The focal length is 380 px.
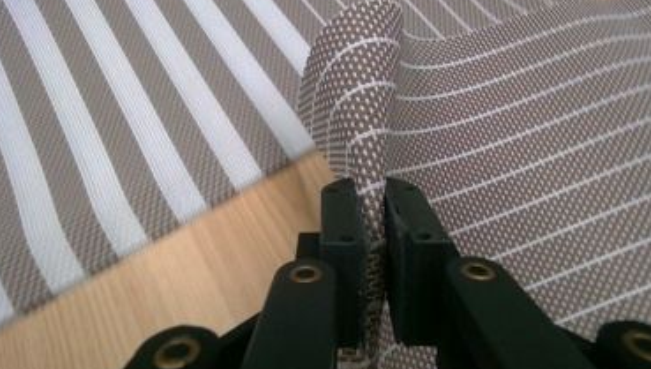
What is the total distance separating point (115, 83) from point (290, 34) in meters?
0.076

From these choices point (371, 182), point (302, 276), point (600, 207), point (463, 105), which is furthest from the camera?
point (463, 105)

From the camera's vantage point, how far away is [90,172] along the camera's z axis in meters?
0.144

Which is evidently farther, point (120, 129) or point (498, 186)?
point (120, 129)

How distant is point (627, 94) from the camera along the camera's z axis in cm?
14.2

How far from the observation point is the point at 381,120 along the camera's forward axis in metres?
0.092

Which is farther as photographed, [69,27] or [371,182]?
[69,27]

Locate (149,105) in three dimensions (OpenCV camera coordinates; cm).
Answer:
(-7.1, -3.2, 15.5)

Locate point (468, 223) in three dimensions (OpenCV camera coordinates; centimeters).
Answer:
(4.5, 1.2, 12.0)

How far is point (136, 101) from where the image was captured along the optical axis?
0.156 metres

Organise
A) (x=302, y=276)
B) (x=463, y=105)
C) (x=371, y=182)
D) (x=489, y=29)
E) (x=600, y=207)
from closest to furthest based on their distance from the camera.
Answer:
(x=302, y=276) → (x=371, y=182) → (x=600, y=207) → (x=463, y=105) → (x=489, y=29)

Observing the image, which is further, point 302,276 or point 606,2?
point 606,2

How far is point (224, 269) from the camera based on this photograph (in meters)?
0.131

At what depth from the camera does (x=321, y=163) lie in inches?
5.72

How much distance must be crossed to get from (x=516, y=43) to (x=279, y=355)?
6.28 inches

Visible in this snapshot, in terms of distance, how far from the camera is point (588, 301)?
0.106 meters

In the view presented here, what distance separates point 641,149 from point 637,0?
90 millimetres

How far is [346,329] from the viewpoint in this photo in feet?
0.244

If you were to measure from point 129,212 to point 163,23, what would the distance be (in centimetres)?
8.8

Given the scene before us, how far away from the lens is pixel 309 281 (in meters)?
0.066

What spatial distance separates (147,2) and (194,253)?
0.396 ft

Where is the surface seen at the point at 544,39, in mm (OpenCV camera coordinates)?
(92, -61, 158)
